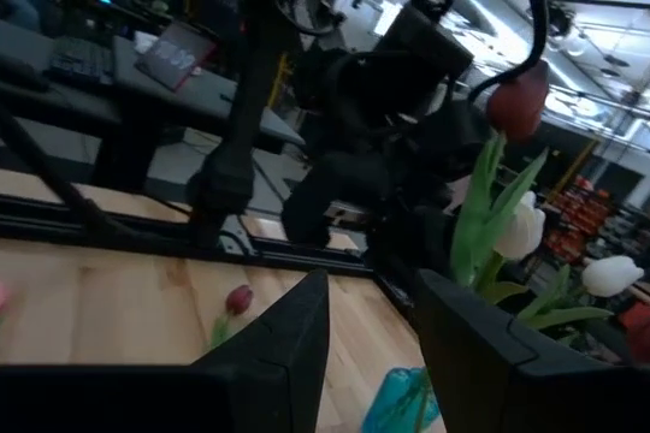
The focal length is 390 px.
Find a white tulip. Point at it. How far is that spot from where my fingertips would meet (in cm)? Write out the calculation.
Where the fingertips would meet: pixel (376, 285), depth ≈ 10.9 cm
White tulip: pixel (612, 274), depth ≈ 35.8 cm
Forward = object depth - fingertip depth = 35.8 - 10.9 = 24.9 cm
Right of the fingertips ≈ 24.2 cm
Down from the fingertips ≈ 3.3 cm
Total distance = √(forward² + right² + down²) = √(24.9² + 24.2² + 3.3²) = 34.9 cm
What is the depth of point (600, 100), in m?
4.682
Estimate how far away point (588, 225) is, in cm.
360.3
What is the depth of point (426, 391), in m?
0.426
